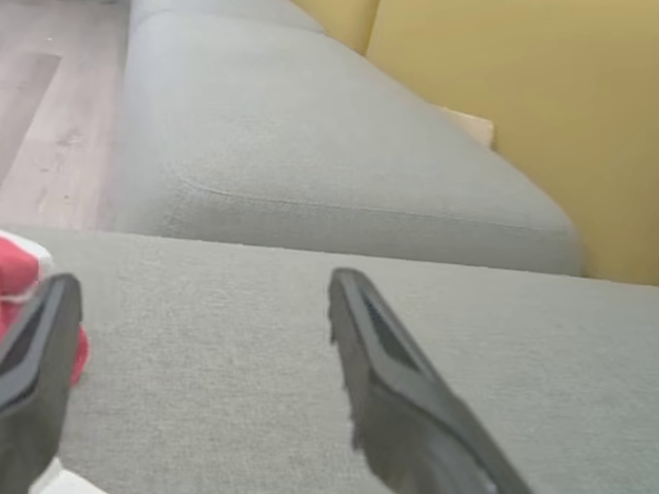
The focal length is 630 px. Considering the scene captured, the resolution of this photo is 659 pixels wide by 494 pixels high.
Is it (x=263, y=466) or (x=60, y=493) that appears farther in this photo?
(x=263, y=466)

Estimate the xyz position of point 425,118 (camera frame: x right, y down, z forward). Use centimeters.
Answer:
(15.1, -20.8, 105.3)

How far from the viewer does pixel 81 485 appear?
24.9cm

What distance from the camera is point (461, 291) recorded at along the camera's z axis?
0.508 m

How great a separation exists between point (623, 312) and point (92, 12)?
10.307 ft

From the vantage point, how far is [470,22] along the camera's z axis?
4.107 ft

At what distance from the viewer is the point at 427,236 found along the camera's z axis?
759mm

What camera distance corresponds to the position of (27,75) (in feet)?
6.228

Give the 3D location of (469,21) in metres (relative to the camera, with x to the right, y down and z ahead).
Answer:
(0.263, -0.434, 1.261)

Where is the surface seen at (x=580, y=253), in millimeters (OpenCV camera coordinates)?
(314, 8, 872)

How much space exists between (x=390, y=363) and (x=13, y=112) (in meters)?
1.778

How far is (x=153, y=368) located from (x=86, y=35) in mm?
2628

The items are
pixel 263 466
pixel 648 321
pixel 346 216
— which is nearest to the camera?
pixel 263 466

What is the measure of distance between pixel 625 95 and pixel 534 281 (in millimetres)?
439

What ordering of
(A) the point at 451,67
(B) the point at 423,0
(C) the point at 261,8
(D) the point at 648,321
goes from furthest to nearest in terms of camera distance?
(C) the point at 261,8 → (B) the point at 423,0 → (A) the point at 451,67 → (D) the point at 648,321

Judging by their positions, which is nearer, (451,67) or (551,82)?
(551,82)

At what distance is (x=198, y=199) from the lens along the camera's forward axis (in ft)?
2.207

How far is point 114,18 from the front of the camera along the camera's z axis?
9.878 feet

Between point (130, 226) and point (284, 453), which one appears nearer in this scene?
point (284, 453)

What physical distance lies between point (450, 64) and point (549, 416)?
1030 millimetres

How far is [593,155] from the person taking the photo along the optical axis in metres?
0.916

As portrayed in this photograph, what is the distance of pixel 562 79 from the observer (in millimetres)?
994

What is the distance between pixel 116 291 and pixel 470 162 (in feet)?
2.063
